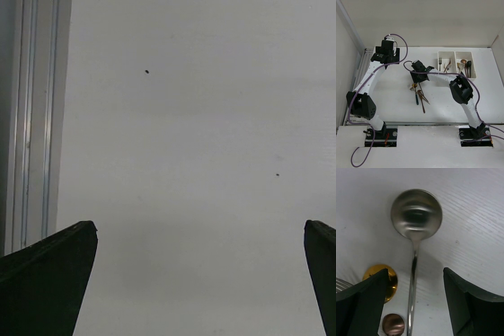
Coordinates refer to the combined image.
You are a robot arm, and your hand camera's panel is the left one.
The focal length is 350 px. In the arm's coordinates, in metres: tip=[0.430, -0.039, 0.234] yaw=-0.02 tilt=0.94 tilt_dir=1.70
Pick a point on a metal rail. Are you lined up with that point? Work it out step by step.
Metal rail: at (24, 104)
Going straight down, the gripper lands at: (248, 212)
Offset right in the image ≈ -0.275 m
Offset up in the image ≈ 0.134 m
Image right, in the arm's axes = (cos(yaw), sin(yaw)) = (cos(-0.02), sin(-0.02)) = (1.000, -0.020)
Image up, in the arm's axes = (-sin(yaw), cos(yaw)) = (0.020, 1.000)
Move = offset right × image right + offset up × image up = -0.275 × (1.000, -0.020) + 0.134 × (0.020, 1.000) = (-0.272, 0.140) m
Goal = tip + move = (0.430, -0.039) + (-0.272, 0.140) = (0.158, 0.101) m
Length of the move = √((-0.272)² + 0.140²) = 0.306 m
Lined up (within 0.02 m)? 0.306 ≥ 0.02, so no
